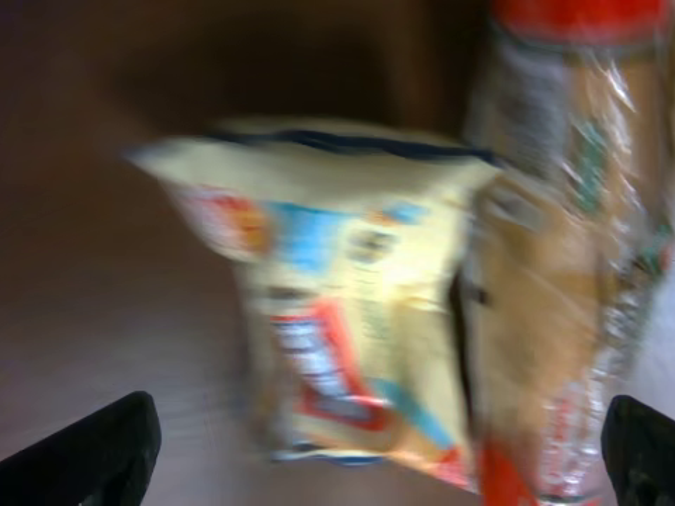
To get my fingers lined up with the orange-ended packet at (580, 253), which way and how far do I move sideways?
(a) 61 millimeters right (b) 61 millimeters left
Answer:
a
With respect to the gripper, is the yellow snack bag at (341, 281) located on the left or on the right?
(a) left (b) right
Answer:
a
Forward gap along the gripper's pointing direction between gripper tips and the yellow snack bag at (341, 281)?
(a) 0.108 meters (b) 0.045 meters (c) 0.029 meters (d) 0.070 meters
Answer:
d
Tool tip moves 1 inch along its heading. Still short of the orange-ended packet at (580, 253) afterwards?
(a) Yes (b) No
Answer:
a
